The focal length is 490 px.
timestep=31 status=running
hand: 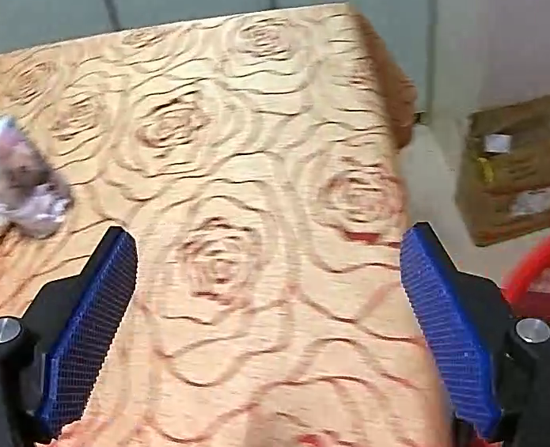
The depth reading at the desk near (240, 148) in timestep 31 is 345 mm.
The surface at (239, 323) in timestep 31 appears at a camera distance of 254 mm.
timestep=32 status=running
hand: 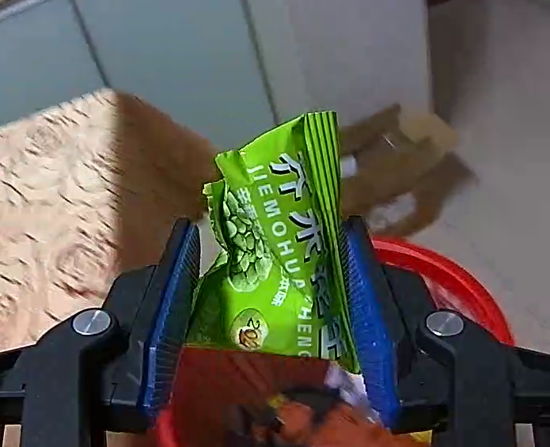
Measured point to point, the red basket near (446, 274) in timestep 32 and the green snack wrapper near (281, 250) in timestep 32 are 200 mm apart.
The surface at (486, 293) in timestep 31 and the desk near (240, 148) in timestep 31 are 270 mm apart.
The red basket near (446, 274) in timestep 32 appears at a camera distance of 287 mm.
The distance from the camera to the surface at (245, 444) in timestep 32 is 301 mm.
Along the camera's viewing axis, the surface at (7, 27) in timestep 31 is 954 mm out.
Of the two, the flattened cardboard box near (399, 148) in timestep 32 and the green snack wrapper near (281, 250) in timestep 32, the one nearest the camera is the green snack wrapper.
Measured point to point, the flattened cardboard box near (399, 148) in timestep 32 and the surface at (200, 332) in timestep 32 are 982 mm apart.
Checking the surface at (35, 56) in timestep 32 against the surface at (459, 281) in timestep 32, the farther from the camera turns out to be the surface at (35, 56) in timestep 32.
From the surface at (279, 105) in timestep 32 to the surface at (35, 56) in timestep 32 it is 622 mm.
